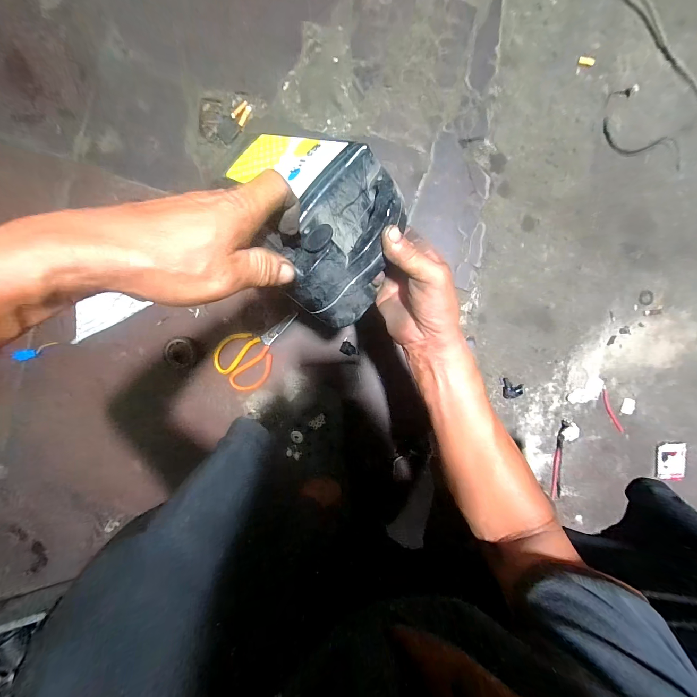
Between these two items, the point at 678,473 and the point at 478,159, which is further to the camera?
the point at 678,473

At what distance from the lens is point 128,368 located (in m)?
0.58

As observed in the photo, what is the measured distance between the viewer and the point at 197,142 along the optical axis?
540 mm

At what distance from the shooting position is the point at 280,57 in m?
0.52

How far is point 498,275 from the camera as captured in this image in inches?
21.10

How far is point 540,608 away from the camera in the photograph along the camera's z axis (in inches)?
8.31

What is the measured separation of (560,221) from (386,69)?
1.329 feet

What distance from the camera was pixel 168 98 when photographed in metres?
0.53

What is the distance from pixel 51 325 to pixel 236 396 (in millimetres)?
372

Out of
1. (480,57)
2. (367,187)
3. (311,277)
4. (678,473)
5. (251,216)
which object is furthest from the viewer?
(678,473)

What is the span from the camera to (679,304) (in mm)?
583

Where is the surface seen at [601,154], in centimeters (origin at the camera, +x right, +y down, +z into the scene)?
(45.4, -34.9, 53.8)

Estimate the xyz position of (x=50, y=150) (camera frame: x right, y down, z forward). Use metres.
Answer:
(-0.537, -0.357, 0.539)

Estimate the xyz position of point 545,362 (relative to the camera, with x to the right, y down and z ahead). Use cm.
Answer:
(36.6, 2.6, 55.7)

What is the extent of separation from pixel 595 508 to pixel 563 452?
0.12 meters

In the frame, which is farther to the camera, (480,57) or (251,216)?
(480,57)

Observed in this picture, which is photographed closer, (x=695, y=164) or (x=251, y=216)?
(x=251, y=216)

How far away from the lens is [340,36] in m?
0.51

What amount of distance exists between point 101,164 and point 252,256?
1.900 ft

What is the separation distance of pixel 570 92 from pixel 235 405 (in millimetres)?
830

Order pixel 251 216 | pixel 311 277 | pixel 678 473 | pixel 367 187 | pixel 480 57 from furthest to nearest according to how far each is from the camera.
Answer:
pixel 678 473, pixel 480 57, pixel 367 187, pixel 311 277, pixel 251 216

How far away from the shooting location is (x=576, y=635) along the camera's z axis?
18.9cm

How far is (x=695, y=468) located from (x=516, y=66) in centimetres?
84.6
